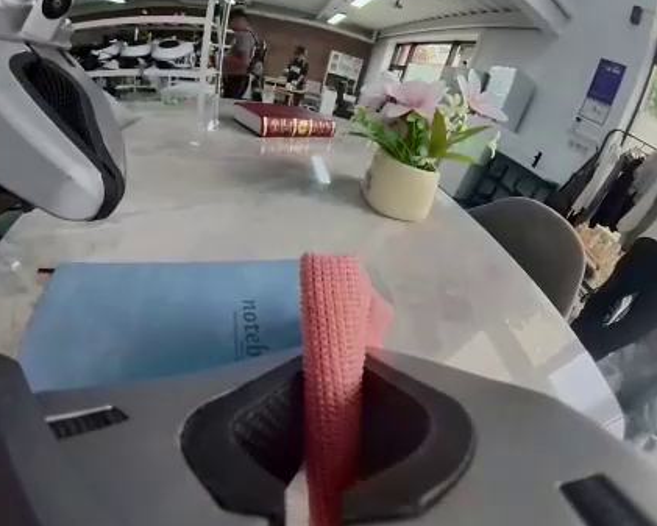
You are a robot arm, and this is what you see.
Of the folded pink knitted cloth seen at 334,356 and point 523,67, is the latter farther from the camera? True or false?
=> True.
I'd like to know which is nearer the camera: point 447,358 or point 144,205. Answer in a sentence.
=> Between point 447,358 and point 144,205, the one closer to the camera is point 447,358.
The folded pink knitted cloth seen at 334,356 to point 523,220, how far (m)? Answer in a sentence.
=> Between the folded pink knitted cloth seen at 334,356 and point 523,220, the distance is 0.615 meters.
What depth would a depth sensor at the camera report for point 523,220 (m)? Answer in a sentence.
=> Relative to the camera, point 523,220 sits at a depth of 0.460 meters.
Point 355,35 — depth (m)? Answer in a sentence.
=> The camera is separated from point 355,35 by 4.311 meters.
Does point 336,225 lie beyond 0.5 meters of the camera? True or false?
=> False.
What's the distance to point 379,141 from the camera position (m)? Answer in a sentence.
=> The depth of point 379,141 is 0.284 meters.
